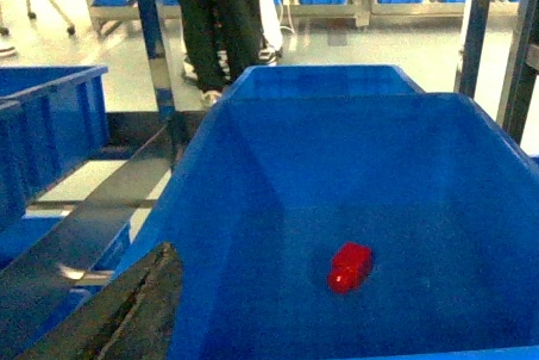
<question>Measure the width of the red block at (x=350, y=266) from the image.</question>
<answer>The red block at (x=350, y=266): about 5.0 cm.</answer>
